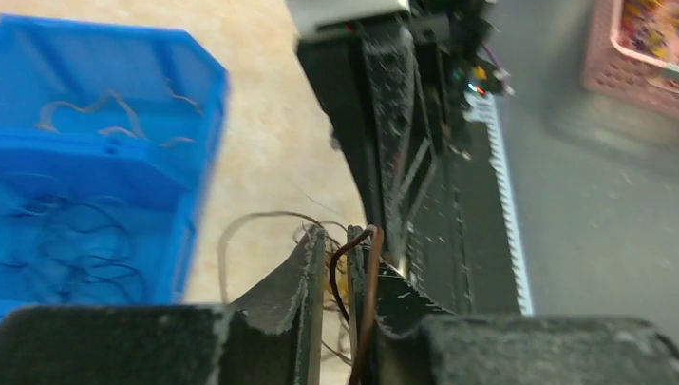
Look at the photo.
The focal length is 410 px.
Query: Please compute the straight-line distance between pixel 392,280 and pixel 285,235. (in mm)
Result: 373 mm
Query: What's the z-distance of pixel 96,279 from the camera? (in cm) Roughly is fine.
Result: 41 cm
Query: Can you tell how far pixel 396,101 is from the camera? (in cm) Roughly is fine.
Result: 21 cm
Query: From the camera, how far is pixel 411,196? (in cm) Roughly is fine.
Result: 25 cm
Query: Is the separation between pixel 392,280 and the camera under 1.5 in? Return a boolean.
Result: False
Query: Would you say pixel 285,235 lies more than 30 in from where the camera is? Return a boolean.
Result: False
